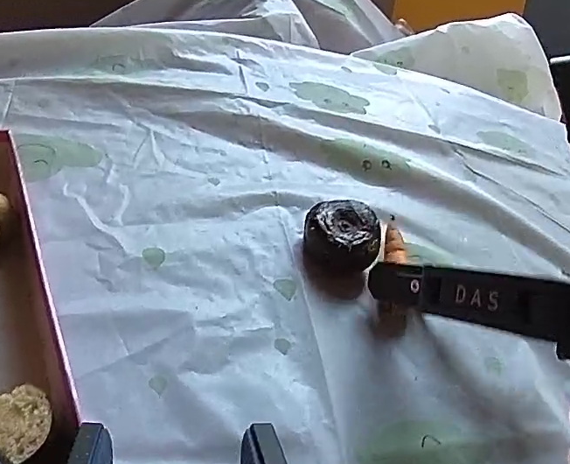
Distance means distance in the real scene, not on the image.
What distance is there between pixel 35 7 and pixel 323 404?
116.3cm

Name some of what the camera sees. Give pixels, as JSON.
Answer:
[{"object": "pink-rimmed box", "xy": [48, 280]}]

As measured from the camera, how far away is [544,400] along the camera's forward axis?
0.843 ft

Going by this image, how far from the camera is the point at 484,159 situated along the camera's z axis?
1.445 ft

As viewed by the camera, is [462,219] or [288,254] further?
[462,219]

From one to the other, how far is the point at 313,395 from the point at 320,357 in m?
0.02

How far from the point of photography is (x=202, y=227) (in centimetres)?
28.2

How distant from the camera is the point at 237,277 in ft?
0.86

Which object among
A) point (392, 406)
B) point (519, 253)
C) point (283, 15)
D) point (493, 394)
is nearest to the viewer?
point (392, 406)

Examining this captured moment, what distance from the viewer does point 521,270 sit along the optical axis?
34.1 cm

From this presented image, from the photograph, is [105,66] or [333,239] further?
[105,66]

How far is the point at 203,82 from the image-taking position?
39.7cm

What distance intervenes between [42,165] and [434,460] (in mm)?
257

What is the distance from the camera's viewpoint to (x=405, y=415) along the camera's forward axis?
22.7 centimetres

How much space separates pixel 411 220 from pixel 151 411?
213mm

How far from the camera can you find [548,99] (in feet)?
2.34

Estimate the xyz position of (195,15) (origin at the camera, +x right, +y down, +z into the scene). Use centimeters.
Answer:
(-11.1, -29.9, 68.9)

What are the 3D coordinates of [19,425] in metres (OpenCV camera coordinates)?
(-0.081, 0.060, 0.145)
